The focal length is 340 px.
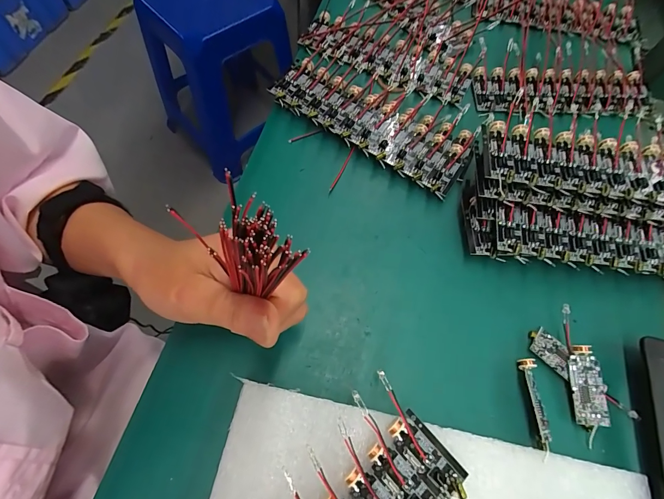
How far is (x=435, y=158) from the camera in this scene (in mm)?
261

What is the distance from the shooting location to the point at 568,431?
0.20 metres

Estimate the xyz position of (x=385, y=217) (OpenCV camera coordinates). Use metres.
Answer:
(0.038, -0.023, 0.246)

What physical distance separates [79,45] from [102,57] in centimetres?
11.1

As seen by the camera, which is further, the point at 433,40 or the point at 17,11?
the point at 17,11

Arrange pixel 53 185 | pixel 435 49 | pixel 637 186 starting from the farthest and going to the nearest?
pixel 435 49 > pixel 53 185 > pixel 637 186

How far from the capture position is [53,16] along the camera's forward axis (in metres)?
1.38

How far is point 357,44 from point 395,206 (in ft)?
0.56

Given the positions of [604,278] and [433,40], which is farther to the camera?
[433,40]

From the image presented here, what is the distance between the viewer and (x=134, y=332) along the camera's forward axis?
396mm

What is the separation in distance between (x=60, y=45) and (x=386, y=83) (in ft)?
5.82

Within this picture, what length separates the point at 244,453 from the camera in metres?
0.18

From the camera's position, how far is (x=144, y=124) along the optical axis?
1.70 metres

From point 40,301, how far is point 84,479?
0.15m

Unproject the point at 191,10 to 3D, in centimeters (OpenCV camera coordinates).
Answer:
(-35.0, -59.6, 85.9)

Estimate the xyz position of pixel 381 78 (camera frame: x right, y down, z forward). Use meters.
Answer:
(0.043, -0.149, 0.302)

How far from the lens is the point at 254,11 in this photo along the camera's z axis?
824mm

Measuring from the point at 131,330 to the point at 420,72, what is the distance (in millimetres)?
408

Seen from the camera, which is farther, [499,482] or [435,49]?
[435,49]

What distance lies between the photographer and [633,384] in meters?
0.21

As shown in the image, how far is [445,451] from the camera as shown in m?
0.18

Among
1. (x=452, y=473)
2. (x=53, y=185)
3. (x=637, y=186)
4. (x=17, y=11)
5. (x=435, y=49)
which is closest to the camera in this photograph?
(x=452, y=473)

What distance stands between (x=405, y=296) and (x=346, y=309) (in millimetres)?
41
